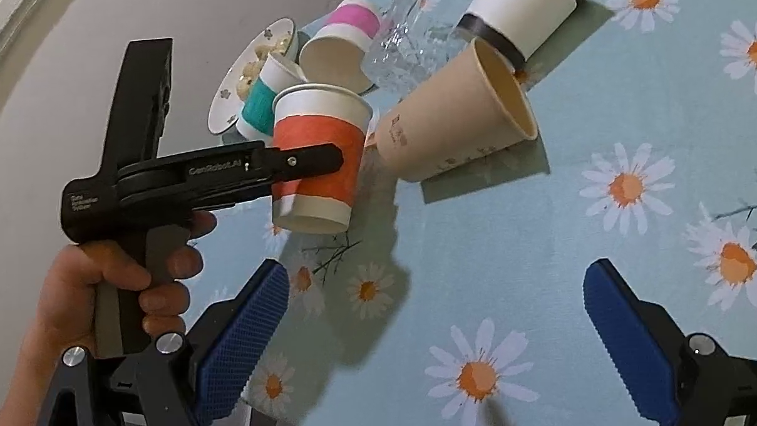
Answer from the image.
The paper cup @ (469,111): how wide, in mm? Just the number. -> 56
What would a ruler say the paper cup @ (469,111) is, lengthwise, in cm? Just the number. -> 9.9
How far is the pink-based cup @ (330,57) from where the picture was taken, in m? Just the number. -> 0.337
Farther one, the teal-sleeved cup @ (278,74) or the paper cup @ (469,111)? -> teal-sleeved cup
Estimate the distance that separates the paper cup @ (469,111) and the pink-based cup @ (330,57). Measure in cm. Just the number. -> 18.7
